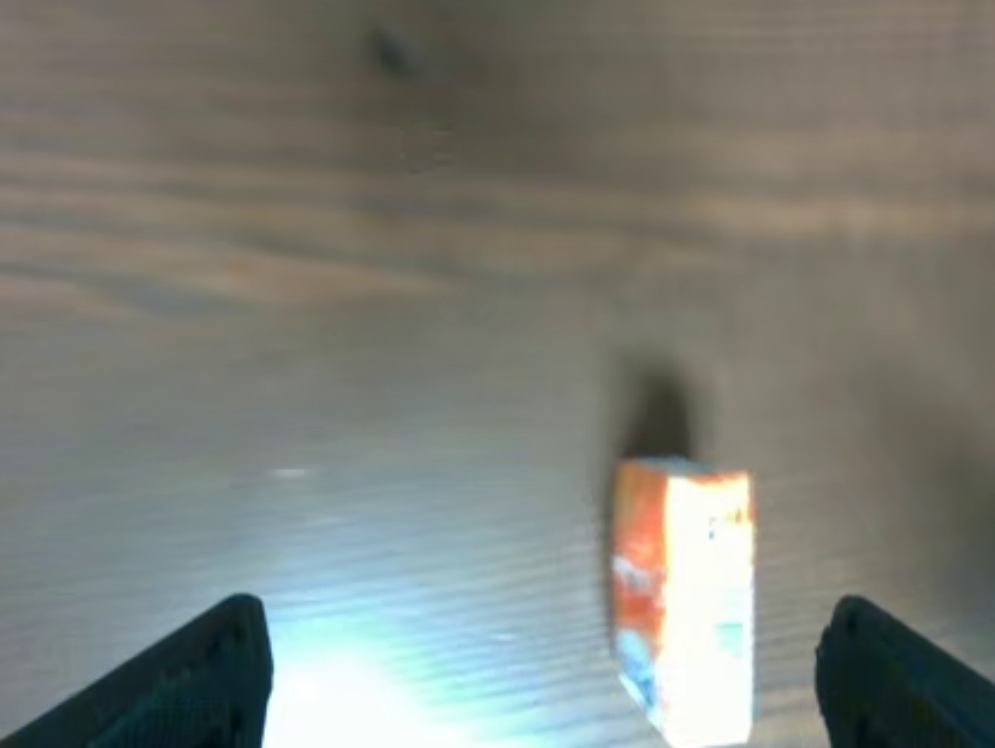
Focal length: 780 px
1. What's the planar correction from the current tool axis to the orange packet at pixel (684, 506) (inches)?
1.5 in to the right and 1.9 in down.
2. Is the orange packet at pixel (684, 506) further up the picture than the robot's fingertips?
Yes.
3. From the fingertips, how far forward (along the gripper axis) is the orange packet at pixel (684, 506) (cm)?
9.2 cm.
